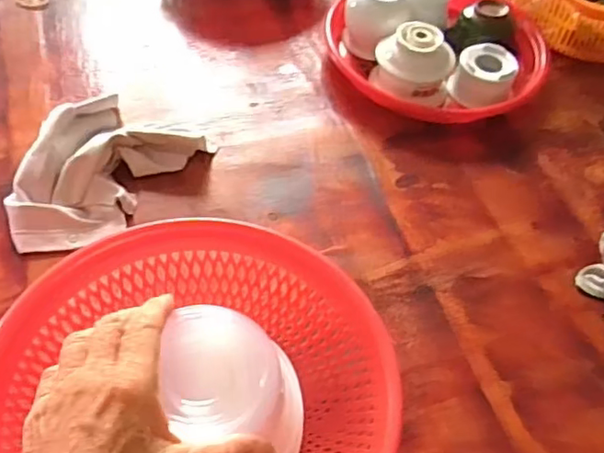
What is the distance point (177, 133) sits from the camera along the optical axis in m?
0.60

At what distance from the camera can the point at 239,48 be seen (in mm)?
726

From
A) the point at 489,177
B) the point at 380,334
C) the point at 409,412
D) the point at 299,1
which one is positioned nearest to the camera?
the point at 380,334

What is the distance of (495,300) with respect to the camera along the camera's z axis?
53.4 cm

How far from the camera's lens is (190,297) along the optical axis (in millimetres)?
475

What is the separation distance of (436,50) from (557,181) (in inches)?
7.27

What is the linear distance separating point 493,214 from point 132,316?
0.40 meters

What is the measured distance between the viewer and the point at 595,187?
0.63m

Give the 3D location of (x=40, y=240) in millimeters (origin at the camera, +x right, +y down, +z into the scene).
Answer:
(-230, 14, 530)

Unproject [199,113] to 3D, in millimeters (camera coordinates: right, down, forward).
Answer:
(-108, -116, 650)

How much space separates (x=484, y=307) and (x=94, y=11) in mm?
562

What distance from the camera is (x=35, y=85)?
655 millimetres

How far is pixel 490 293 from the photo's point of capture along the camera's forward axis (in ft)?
1.76

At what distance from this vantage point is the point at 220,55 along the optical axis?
71.6 centimetres

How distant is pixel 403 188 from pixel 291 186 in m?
0.11

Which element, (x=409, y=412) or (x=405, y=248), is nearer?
(x=409, y=412)

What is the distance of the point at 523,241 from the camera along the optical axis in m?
0.57

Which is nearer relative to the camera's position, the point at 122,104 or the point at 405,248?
the point at 405,248

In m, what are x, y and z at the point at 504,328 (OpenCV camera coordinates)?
(0.177, 0.090, 0.519)

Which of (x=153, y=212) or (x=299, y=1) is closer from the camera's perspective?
(x=153, y=212)

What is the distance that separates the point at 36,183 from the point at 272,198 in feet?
0.70

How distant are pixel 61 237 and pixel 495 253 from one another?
0.39m

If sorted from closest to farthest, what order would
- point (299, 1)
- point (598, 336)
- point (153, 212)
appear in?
1. point (598, 336)
2. point (153, 212)
3. point (299, 1)
